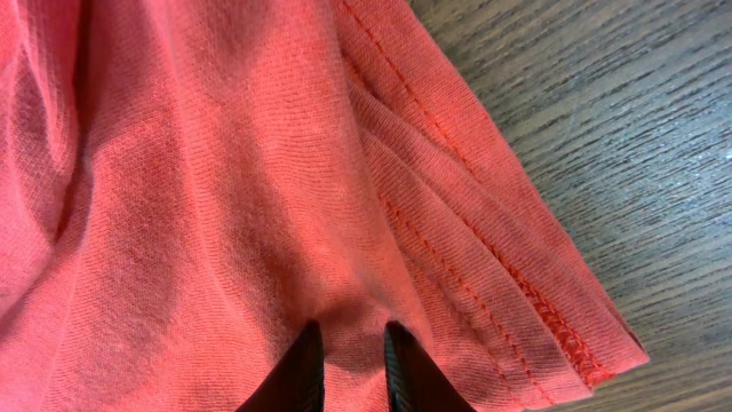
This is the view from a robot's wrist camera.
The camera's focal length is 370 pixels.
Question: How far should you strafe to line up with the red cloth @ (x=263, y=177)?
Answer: 2.1 centimetres to the left to line up with the red cloth @ (x=263, y=177).

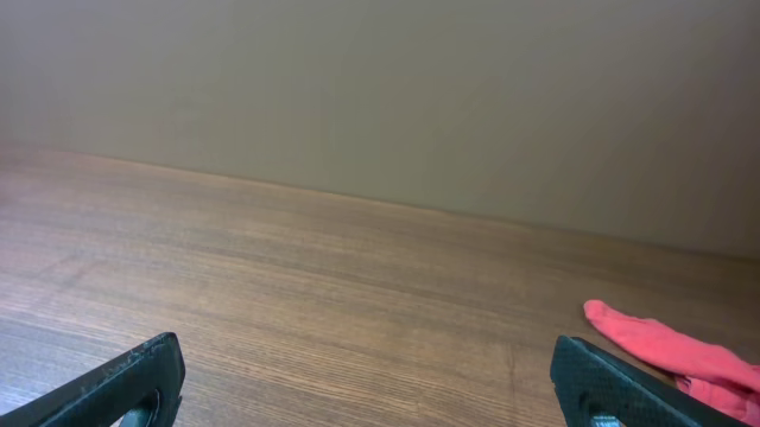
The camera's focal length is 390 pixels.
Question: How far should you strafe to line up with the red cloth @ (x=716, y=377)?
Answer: 29.3 centimetres to the right to line up with the red cloth @ (x=716, y=377).

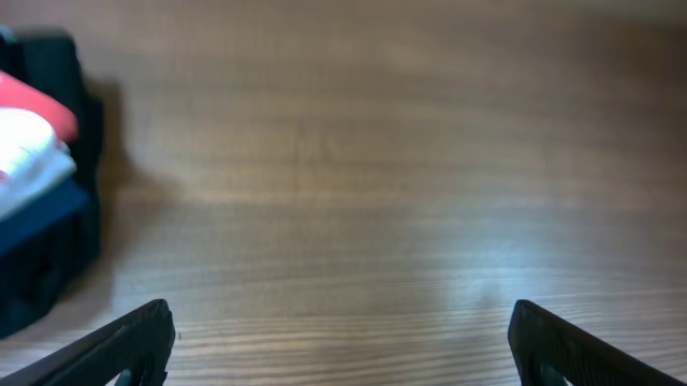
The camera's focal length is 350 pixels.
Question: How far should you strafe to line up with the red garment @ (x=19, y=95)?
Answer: 20.1 centimetres to the left to line up with the red garment @ (x=19, y=95).

